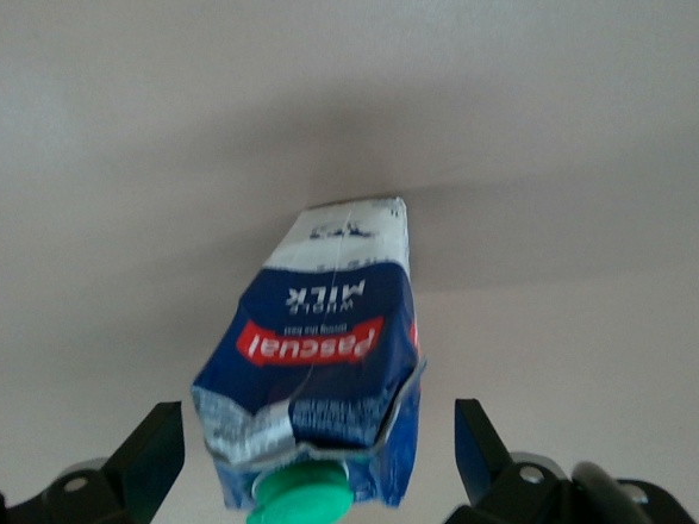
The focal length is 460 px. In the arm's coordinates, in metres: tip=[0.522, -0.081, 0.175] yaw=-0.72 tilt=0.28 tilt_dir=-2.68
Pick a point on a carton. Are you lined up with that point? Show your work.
Carton: pixel (323, 345)
Going straight down, the gripper lands at: (319, 407)
Error right in the picture: about 0.001 m
Error up in the picture: about 0.019 m
Picture right, in the arm's axes = (cos(yaw), sin(yaw)) = (cos(-0.72), sin(-0.72)) = (0.752, -0.659)
Picture up, in the arm's axes = (-sin(yaw), cos(yaw)) = (0.659, 0.752)
Move = error right * picture right + error up * picture up = 0.001 * (0.752, -0.659) + 0.019 * (0.659, 0.752) = (0.013, 0.014) m
Goal = tip + move = (0.522, -0.081) + (0.013, 0.014) = (0.535, -0.067) m
Distance to move = sqrt(0.013^2 + 0.014^2) = 0.019 m
Lined up (within 0.02 m)? 0.019 < 0.02, so yes
